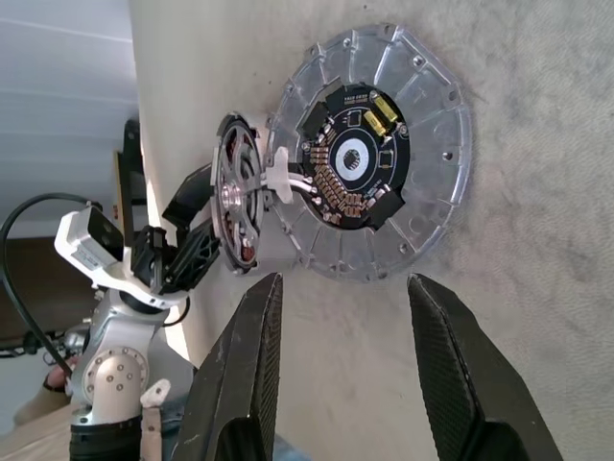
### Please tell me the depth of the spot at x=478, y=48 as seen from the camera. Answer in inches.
It's about 4.8 in away.

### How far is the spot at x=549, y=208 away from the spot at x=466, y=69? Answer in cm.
approx 5.4 cm

